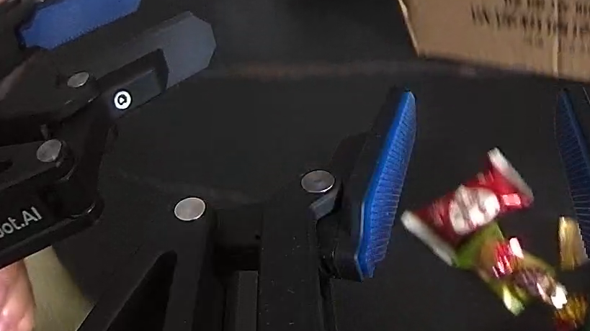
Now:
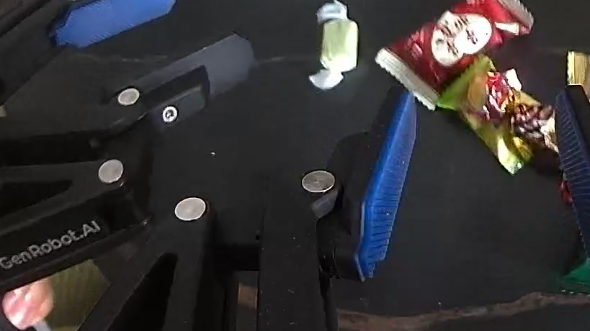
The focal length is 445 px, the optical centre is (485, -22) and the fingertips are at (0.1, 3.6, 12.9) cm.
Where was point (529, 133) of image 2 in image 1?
[528, 288]
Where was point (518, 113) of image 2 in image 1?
[521, 273]
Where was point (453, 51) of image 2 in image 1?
[468, 222]
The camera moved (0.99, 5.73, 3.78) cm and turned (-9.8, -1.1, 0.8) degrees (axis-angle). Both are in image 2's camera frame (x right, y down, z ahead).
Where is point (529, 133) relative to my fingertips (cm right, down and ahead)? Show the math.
In image 1: (528, 288)
Lens distortion: too large to triangulate
Depth by eye ≈ 15.8 cm
Right of the camera ≈ 1.6 cm
Down from the camera ≈ 5.8 cm
From the fingertips = (right, down, depth) - fingertips = (1.6, 5.8, 15.8) - (0.1, 3.6, 12.9) = (1.5, 2.2, 2.9) cm
Between the fingers? no
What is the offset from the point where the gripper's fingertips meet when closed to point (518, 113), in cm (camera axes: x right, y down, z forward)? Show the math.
In image 1: (521, 273)
Lens distortion: too large to triangulate
Depth by eye ≈ 16.0 cm
Right of the camera = (x - centre x) * depth / focal length = (518 - 485) * 16.0 / 445 = 1.2 cm
Down from the camera = (y - centre y) * depth / focal length = (113 - (-22)) * 16.0 / 445 = 4.9 cm
From the fingertips = (right, down, depth) - fingertips = (1.2, 4.9, 16.0) - (0.1, 3.6, 12.9) = (1.1, 1.3, 3.1) cm
Between the fingers? no
